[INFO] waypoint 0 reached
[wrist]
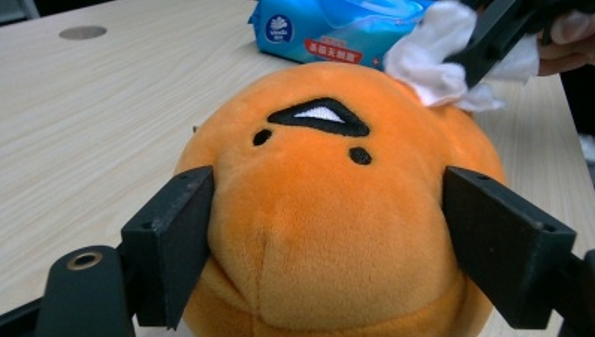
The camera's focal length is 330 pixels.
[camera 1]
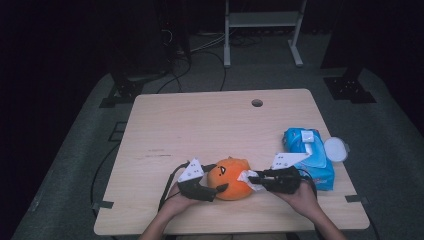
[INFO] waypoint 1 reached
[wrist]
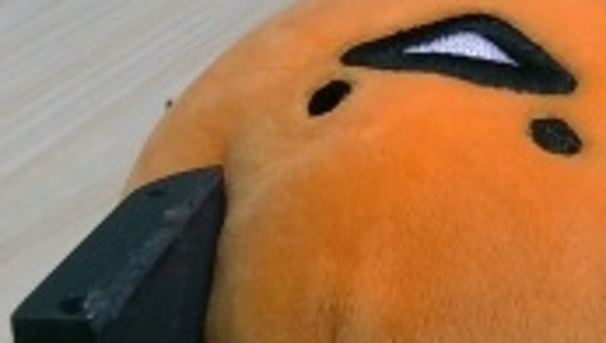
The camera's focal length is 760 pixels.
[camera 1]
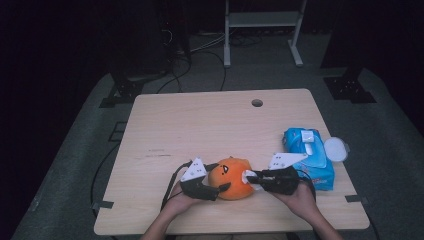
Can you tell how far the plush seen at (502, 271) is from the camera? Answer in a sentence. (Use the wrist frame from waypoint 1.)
The plush seen at (502, 271) is at a depth of 7.3cm.
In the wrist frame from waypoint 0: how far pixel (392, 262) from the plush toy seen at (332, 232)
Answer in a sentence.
The segment joining pixel (392, 262) and the plush toy seen at (332, 232) has a length of 1.4cm.
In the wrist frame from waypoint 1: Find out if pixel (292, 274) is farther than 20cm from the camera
no
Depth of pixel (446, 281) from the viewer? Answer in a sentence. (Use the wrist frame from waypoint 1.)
From the lens, pixel (446, 281) is about 7.3cm away.
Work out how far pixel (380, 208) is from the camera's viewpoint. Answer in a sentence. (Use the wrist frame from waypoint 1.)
The camera sees pixel (380, 208) at a depth of 7.8cm.
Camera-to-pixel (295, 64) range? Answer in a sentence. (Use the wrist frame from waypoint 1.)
Pixel (295, 64) lies at roughly 10.0cm from the camera.
